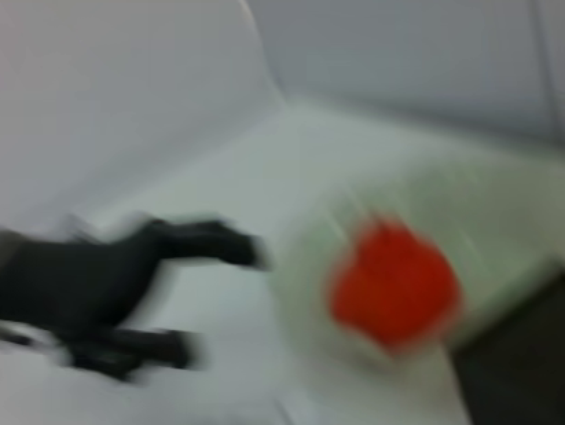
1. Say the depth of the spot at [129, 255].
42.5 centimeters or so.
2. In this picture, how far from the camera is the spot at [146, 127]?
Estimated at 95.6 centimeters.
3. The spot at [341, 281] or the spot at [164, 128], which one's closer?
The spot at [341, 281], it seems.
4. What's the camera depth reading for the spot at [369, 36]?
Roughly 81.6 centimeters from the viewpoint.
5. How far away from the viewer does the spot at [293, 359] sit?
53.8 centimeters from the camera.
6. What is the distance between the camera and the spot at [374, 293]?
About 50.7 centimeters from the camera.
